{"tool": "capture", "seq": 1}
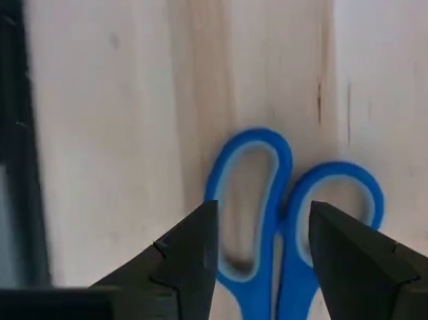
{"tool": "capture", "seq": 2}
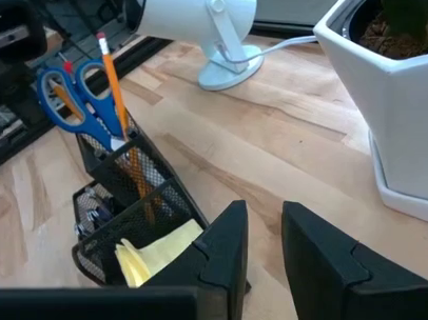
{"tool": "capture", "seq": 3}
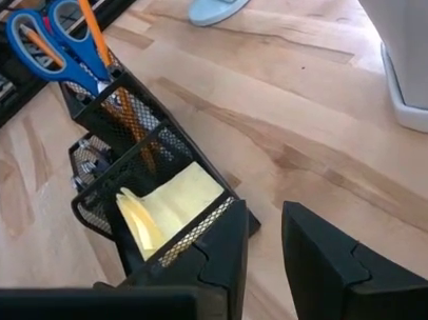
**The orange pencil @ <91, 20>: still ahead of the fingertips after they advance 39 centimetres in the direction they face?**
no

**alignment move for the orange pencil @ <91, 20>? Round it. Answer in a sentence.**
I'd say 13 centimetres to the left and 6 centimetres up.

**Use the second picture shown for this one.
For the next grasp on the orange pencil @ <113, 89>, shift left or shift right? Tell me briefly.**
My answer: left.

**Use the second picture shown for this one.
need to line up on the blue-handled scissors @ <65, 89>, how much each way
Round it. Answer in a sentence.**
Move the gripper 17 centimetres to the left and 1 centimetre up.

